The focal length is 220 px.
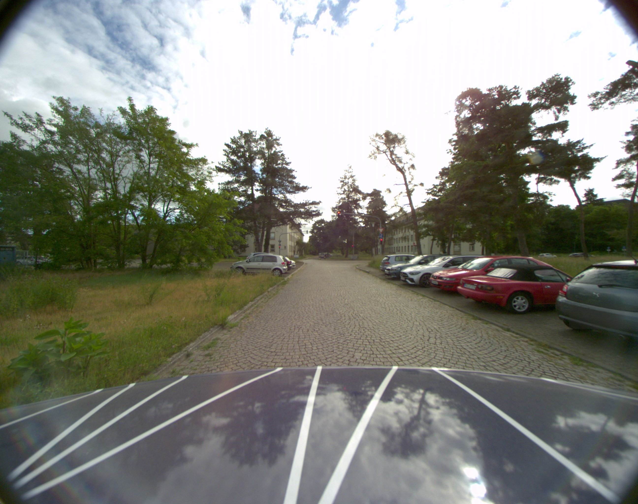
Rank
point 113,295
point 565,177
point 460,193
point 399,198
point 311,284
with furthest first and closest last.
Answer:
1. point 399,198
2. point 460,193
3. point 565,177
4. point 311,284
5. point 113,295

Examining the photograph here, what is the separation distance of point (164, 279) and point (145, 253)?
4136 millimetres

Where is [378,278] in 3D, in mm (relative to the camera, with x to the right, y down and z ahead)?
(3936, 1599, 15184)

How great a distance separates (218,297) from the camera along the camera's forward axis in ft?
23.9

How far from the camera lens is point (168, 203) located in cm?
1403

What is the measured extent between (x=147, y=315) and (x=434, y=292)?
1017 centimetres

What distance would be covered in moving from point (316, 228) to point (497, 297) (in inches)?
2611

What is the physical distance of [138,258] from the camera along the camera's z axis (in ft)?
49.7

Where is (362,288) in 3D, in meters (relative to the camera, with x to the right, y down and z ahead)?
(2.05, 1.60, 10.73)

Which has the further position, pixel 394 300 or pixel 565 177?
pixel 565 177

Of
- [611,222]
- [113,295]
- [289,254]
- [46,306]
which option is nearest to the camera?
[46,306]

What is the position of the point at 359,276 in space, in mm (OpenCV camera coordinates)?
(2747, 1564, 15788)

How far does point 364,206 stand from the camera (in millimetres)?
61203

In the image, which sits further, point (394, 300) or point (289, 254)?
point (289, 254)

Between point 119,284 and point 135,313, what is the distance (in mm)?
5438

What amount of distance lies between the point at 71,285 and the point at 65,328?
2.80 metres

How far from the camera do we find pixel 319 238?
7183cm

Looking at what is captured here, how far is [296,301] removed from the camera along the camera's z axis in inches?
310

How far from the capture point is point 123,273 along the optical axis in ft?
40.7

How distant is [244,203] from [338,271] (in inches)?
762

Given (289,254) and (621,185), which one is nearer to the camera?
(621,185)

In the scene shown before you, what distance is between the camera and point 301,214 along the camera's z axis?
34.3m

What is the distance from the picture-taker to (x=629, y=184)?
121 feet
